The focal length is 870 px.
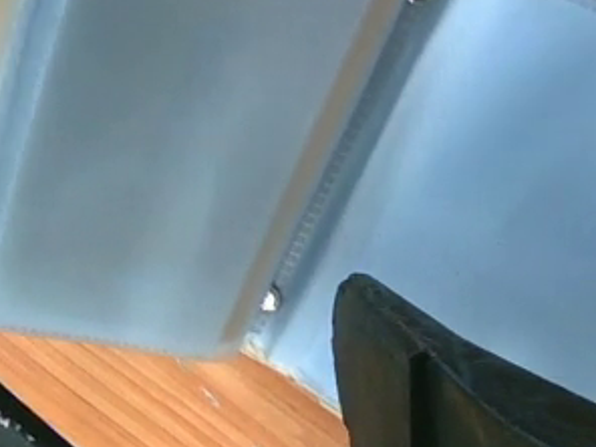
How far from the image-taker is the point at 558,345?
16.6 cm

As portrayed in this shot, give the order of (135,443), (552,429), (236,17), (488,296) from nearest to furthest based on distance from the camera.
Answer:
(552,429) → (236,17) → (488,296) → (135,443)

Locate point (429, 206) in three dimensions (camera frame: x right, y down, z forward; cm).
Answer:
(2.4, -0.3, 16.7)

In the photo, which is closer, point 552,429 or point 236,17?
point 552,429

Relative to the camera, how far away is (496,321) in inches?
6.65

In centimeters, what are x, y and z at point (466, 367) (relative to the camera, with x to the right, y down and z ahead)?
(1.8, 1.6, 10.2)

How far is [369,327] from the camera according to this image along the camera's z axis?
12.2cm

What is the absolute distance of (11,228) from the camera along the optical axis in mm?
149

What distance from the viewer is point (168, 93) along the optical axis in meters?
0.142

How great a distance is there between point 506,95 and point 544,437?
89 mm

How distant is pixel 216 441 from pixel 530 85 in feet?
0.367

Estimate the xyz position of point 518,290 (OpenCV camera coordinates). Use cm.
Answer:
(3.9, 1.2, 16.6)

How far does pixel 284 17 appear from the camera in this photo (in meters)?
0.141

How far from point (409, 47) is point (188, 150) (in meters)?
0.045

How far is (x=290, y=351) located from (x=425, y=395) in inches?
3.61

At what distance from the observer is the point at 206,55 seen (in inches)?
5.52

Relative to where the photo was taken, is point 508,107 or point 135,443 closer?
point 508,107

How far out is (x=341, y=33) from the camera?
0.478ft

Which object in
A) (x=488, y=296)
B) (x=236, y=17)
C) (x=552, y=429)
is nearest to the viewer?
(x=552, y=429)

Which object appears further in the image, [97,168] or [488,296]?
[488,296]

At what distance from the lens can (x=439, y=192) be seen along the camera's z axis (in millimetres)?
166

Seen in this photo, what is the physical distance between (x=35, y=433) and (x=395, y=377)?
0.533 feet
